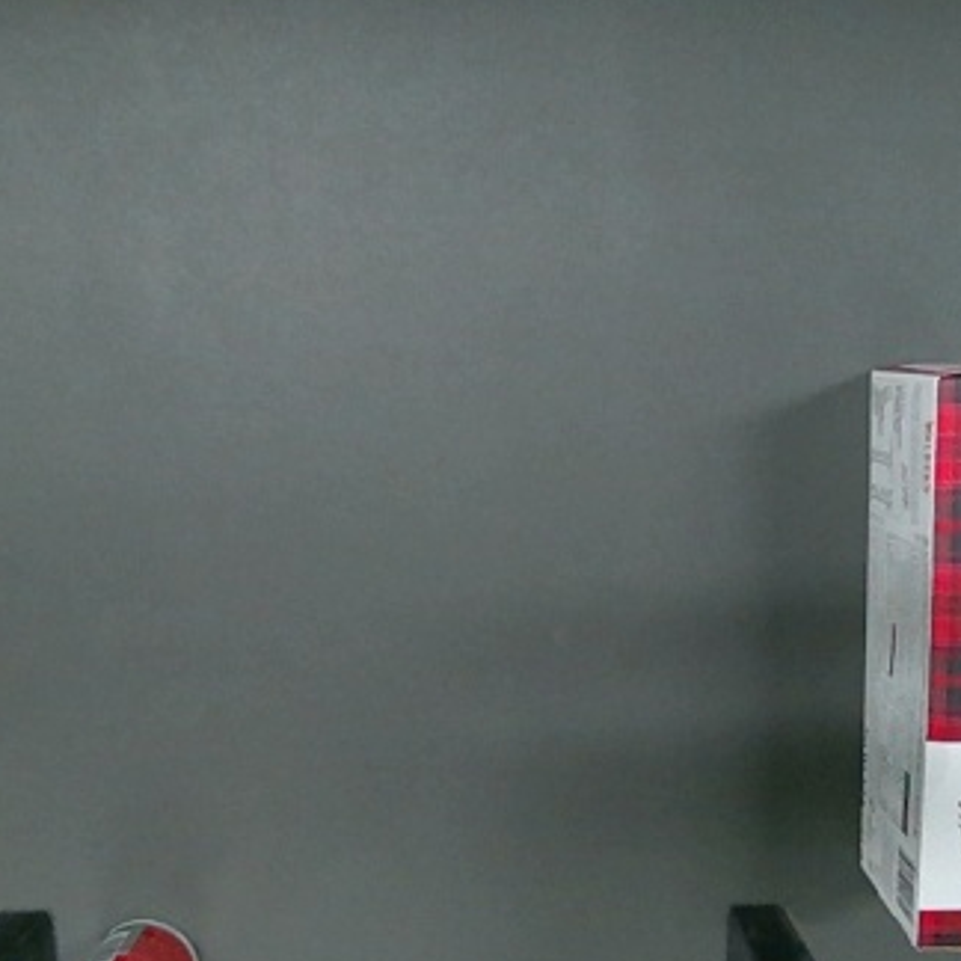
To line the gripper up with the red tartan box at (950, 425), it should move 19.7cm right and 5.1cm up.
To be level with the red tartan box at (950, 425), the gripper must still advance 28.3cm.
